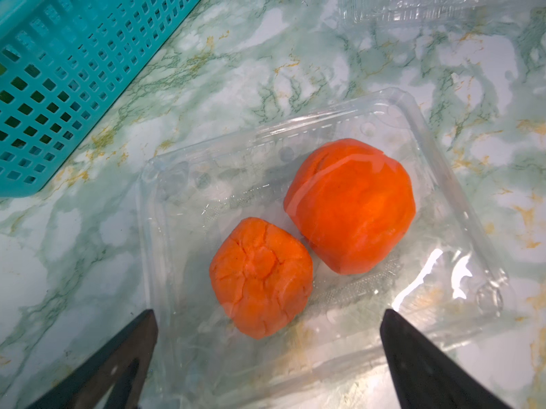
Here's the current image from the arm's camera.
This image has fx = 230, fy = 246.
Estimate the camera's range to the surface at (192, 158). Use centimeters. 20.0 cm
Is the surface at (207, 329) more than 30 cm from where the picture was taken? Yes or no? no
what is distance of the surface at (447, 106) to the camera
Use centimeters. 21.0 cm
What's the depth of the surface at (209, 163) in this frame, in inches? 7.8 in
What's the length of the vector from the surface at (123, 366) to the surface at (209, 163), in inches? 5.8 in
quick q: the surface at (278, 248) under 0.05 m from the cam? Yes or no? no
